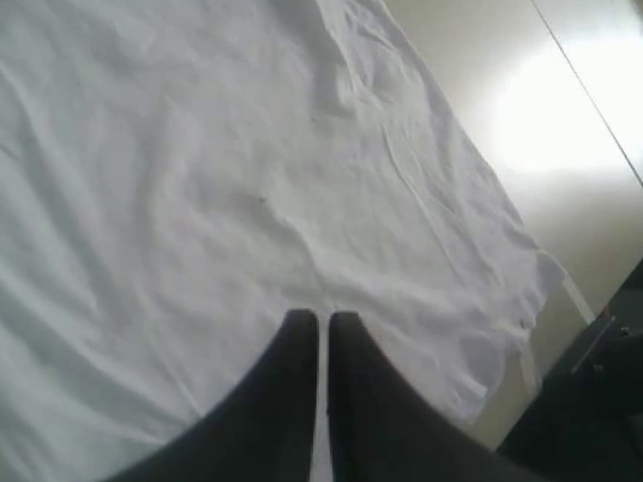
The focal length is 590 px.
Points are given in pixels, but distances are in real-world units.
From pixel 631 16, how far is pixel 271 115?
0.898 meters

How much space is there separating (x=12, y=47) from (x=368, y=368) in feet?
0.966

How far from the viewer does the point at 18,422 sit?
246 mm

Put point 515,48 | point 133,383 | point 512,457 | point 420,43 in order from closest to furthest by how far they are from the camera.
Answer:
point 133,383
point 512,457
point 420,43
point 515,48

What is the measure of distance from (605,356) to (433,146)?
0.219 metres

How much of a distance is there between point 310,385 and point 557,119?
670 millimetres

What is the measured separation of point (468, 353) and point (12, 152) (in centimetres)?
31.2

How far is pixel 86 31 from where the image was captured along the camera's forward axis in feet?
1.102

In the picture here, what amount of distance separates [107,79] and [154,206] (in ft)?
0.259

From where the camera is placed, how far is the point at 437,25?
23.48 inches

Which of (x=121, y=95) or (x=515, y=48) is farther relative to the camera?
(x=515, y=48)

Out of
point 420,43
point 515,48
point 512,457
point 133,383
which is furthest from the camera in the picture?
point 515,48

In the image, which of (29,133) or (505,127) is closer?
(29,133)

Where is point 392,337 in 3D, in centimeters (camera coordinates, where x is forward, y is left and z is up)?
(39.0, -4.7, -6.4)

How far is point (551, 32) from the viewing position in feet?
2.524

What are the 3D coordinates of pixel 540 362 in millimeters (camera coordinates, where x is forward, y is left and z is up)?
(481, -178, -99)

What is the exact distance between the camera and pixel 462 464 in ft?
0.209

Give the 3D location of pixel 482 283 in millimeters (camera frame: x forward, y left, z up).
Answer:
(466, -128, -34)

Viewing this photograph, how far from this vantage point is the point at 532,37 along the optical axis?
2.382 feet

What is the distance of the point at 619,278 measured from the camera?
61.5 centimetres

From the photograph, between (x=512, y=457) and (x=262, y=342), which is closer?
(x=262, y=342)

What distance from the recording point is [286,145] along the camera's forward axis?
402 millimetres

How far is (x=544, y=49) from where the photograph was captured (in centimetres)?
73.4
